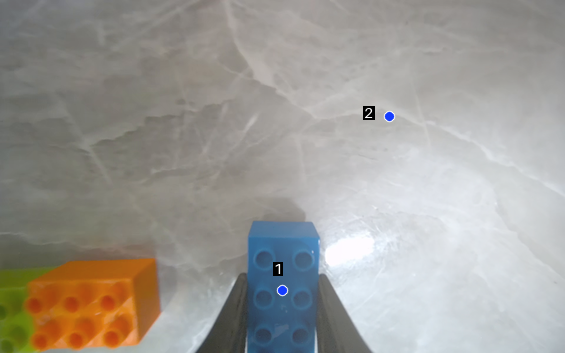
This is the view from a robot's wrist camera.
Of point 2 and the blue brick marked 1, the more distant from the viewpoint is point 2.
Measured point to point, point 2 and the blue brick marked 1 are 9.7 cm apart.
